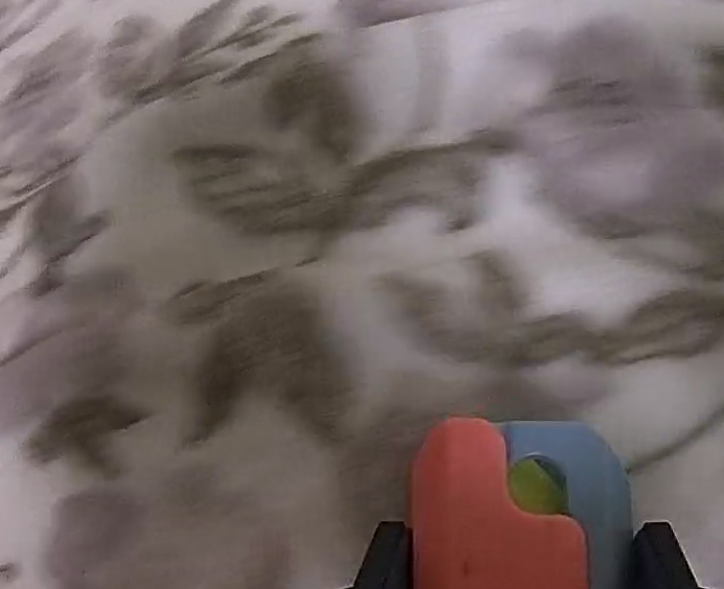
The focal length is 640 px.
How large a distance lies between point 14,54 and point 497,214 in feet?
0.753

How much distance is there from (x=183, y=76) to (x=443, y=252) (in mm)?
115

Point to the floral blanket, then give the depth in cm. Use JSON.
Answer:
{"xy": [417, 182], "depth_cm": 16.0}

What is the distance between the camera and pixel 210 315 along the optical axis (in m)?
0.156

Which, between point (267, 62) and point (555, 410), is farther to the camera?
point (267, 62)

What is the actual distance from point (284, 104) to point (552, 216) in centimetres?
8.4

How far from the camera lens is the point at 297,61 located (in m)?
0.188

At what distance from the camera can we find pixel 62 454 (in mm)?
152

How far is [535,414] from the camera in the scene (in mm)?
131

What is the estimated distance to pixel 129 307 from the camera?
165 mm

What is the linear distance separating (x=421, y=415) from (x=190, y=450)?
0.183 feet

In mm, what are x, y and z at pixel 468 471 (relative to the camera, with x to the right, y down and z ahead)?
(18, 30, 105)

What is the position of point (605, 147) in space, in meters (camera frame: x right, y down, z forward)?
(0.061, -0.039, 0.154)

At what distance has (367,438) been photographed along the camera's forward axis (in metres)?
0.137

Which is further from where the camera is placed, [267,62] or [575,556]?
[267,62]

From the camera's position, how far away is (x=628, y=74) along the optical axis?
0.163 m

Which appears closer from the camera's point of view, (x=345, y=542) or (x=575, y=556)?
(x=575, y=556)

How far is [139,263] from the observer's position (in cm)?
17.1
